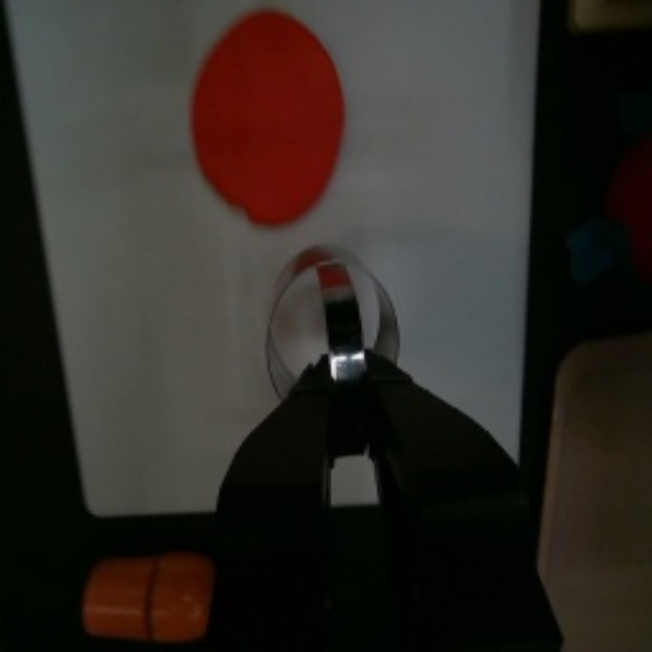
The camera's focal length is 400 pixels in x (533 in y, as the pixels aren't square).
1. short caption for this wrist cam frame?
Gripper holding a ring-shaped cutter over a board
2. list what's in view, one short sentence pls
A black gripper holding a shiny metal ring with a band across it, a white board with a flat red oval on it, an orange lidded-looking container, a tan tray-like item, and some dim red and blue objects at the right.
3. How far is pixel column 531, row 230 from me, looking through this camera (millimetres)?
About 210 mm.
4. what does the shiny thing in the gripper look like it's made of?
Thin, shiny metal
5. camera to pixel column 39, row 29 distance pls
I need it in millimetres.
About 194 mm.
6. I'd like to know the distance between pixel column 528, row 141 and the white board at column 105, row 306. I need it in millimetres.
About 234 mm.
